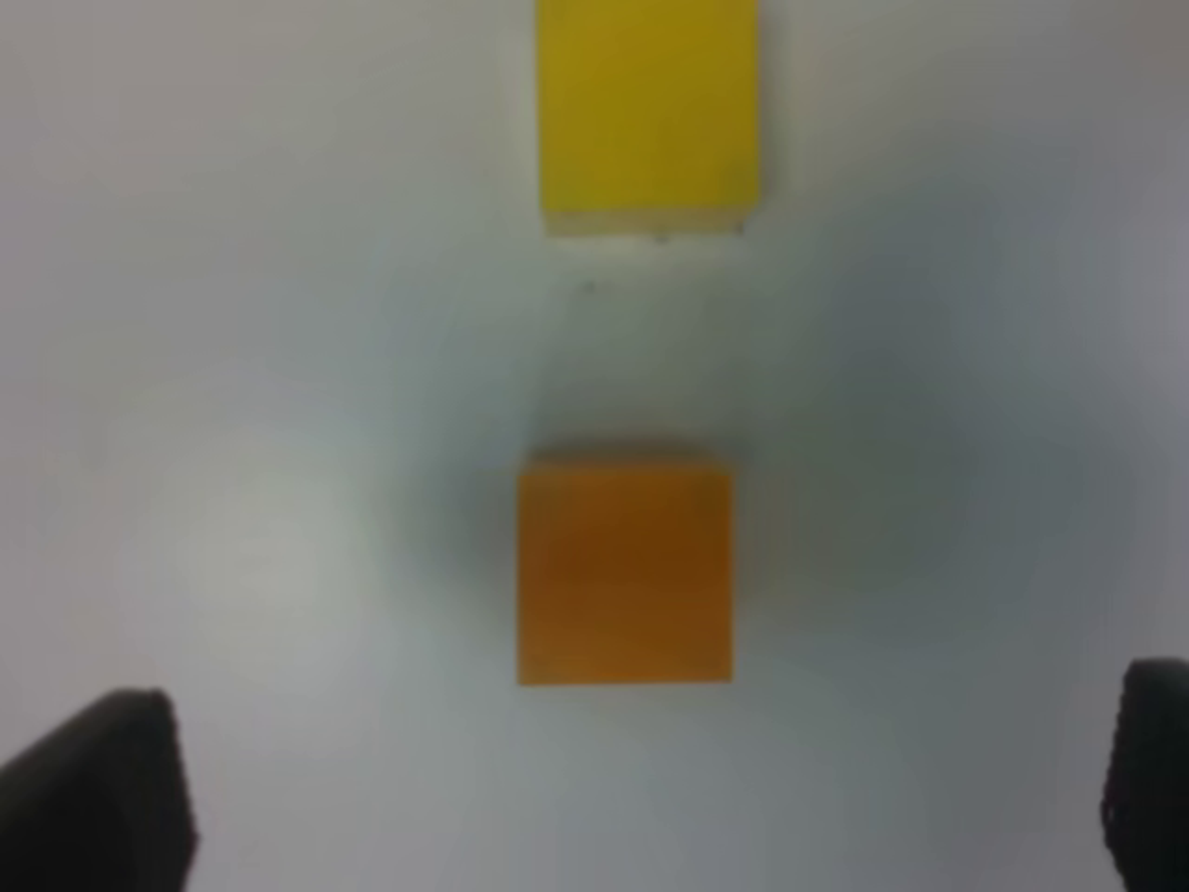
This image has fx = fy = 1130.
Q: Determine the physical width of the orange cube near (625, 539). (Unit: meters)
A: It measures about 0.037 m.
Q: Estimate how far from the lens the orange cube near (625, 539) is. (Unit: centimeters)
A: The depth is 19.9 cm.
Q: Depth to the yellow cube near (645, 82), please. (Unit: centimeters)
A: Roughly 19.6 cm from the viewpoint.
